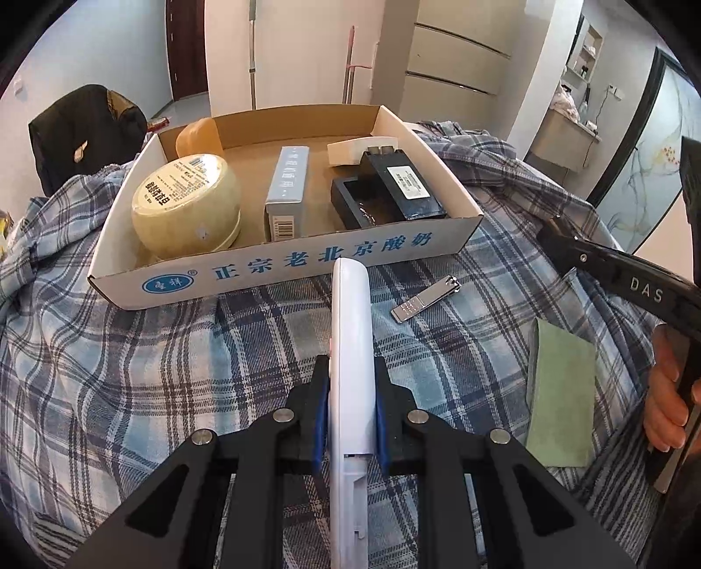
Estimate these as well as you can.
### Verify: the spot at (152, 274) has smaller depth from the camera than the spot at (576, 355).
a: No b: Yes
b

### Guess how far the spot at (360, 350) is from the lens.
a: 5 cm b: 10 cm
b

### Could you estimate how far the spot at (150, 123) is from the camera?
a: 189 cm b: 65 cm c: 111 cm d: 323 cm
a

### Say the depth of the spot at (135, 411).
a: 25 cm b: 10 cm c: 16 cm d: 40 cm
b

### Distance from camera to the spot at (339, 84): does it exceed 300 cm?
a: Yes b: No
b

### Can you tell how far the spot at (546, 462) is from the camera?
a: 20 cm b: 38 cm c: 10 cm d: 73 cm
c

